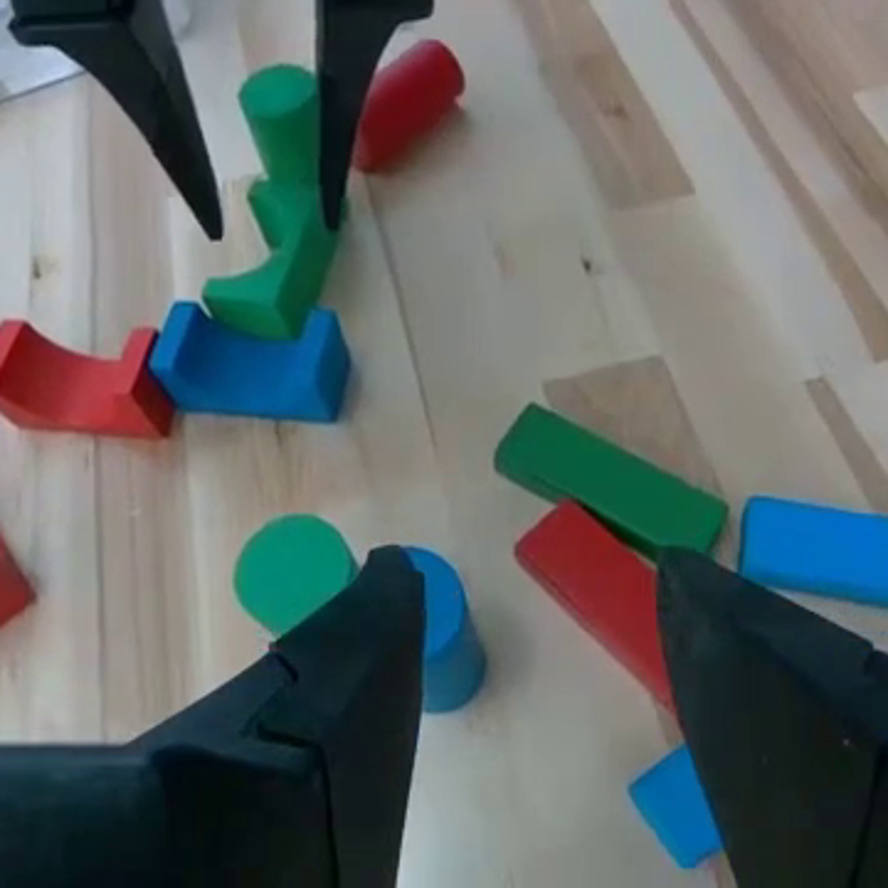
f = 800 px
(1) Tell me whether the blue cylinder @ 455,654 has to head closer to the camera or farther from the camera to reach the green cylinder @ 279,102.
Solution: farther
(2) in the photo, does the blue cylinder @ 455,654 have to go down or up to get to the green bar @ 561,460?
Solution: up
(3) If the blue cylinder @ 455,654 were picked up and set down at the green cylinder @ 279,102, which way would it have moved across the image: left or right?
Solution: left
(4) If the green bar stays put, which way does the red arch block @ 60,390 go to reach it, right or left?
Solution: right
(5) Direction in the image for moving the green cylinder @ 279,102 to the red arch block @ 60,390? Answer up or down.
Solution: down
